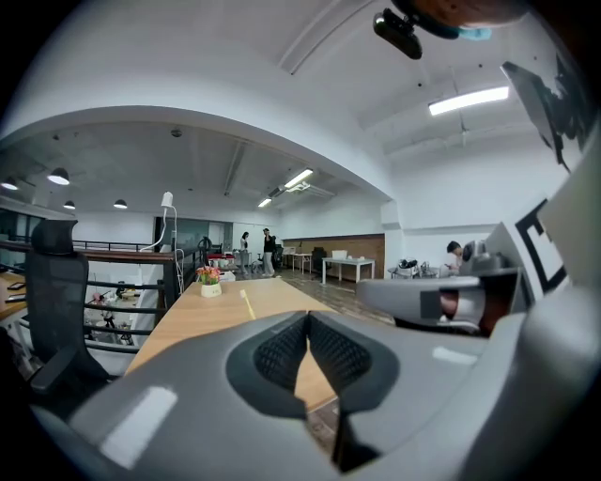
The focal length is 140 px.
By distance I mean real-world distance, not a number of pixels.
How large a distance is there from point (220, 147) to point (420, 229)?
5067mm

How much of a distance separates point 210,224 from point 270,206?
266.2cm

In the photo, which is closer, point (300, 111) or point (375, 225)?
point (300, 111)

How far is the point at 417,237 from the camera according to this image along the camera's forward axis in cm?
262.2

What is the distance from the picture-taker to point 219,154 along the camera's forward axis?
311.7 centimetres

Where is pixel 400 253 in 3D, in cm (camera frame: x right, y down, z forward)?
(216.4, 28.2, 280.6)

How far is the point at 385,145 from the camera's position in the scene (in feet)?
8.552

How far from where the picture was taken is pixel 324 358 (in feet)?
0.269

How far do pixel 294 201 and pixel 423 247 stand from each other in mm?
4981

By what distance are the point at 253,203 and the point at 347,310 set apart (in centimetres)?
544.7

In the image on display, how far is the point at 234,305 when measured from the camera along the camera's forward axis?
0.692 meters

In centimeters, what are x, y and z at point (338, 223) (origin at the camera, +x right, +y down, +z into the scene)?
(109.6, -54.7, 434.3)

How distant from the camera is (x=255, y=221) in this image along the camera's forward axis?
588.9 centimetres

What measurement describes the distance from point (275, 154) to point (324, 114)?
6.550ft

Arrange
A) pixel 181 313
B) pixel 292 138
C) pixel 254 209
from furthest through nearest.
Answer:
pixel 254 209, pixel 292 138, pixel 181 313

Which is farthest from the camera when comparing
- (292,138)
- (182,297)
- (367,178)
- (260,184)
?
(260,184)

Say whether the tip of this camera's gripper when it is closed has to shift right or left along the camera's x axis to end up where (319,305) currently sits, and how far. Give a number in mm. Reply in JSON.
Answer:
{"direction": "right", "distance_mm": 81}

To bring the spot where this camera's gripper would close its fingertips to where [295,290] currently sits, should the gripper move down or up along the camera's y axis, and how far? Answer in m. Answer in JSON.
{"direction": "down", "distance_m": 0.316}

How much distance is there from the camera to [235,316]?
1.907ft

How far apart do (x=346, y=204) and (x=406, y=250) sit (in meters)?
2.121

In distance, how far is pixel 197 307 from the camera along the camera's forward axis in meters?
0.603

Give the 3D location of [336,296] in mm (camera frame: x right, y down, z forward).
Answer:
(716, 1209, 2907)

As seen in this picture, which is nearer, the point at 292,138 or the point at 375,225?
the point at 292,138

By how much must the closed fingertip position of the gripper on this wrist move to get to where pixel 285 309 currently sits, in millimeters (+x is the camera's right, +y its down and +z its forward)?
(-104, 304, 578)

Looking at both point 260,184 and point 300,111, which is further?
point 260,184

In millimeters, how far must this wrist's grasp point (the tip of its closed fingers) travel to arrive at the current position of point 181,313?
773

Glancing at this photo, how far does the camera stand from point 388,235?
3047mm
